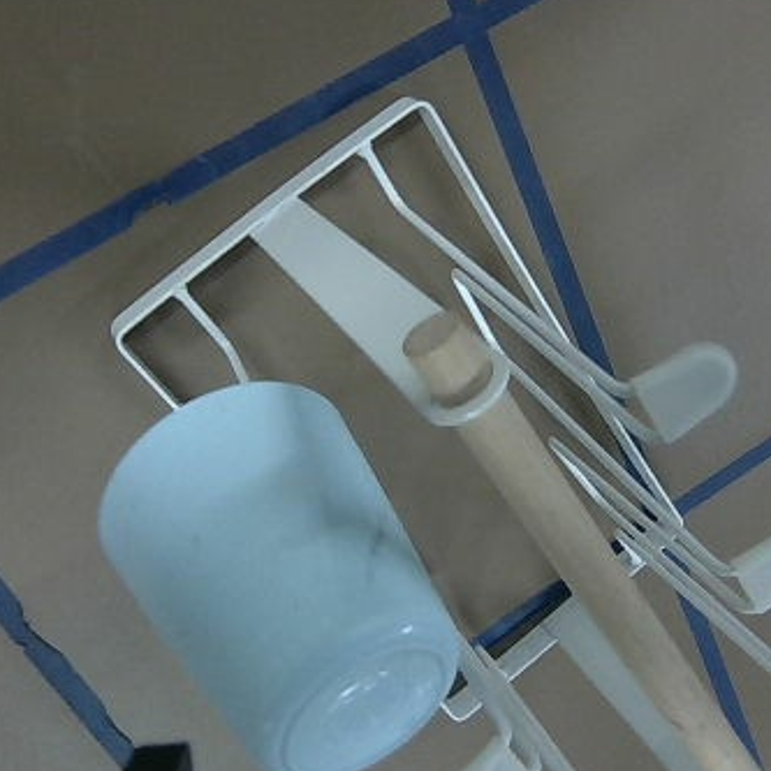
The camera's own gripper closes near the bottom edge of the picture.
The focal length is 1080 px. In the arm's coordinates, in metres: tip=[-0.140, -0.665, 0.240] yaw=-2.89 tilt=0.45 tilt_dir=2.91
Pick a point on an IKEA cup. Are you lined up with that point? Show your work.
IKEA cup: at (253, 535)
Spot straight below the gripper: (336, 534)
Gap right in the image ≈ -0.017 m
Gap up in the image ≈ 0.001 m
Image right, in the arm's axes = (cos(yaw), sin(yaw)) = (cos(-2.89), sin(-2.89)) = (-0.969, -0.249)
Image up, in the arm's axes = (-sin(yaw), cos(yaw)) = (0.249, -0.969)
Move = gap right * image right + gap up * image up = -0.017 * (-0.969, -0.249) + 0.001 * (0.249, -0.969) = (0.017, 0.003) m
New position = tip + move = (-0.140, -0.665) + (0.017, 0.003) = (-0.123, -0.662) m
Distance to move = sqrt(0.017^2 + 0.003^2) = 0.017 m
Lined up (within 0.02 m)? 0.017 < 0.02, so yes
